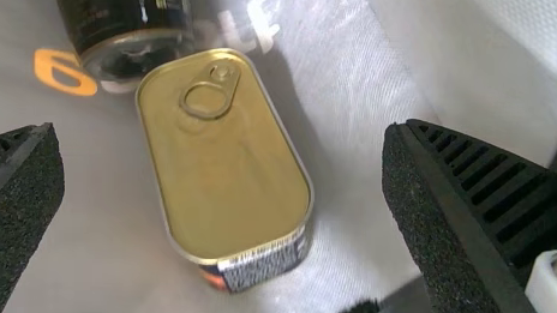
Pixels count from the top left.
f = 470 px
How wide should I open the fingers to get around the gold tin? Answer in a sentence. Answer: The width of the gold tin is 0.058m.
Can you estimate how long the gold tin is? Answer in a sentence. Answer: The object referred to as the gold tin is roughly 0.107m long.
